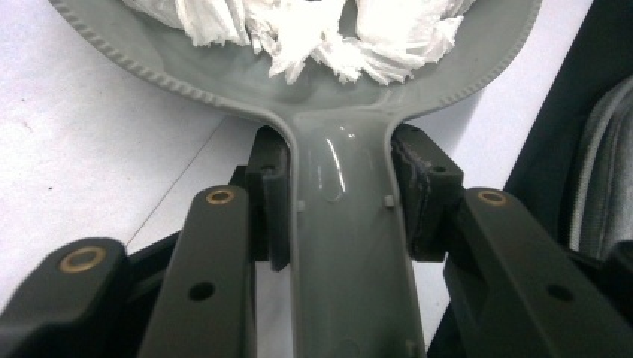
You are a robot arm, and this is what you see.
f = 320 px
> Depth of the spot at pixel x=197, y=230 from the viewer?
0.065 meters
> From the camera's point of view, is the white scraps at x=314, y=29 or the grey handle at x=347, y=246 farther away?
the white scraps
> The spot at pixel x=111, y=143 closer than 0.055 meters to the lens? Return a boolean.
false
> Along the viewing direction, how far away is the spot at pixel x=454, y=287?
0.079 meters
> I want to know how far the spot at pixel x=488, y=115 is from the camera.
0.136 meters
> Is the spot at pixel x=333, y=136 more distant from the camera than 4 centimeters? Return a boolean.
true
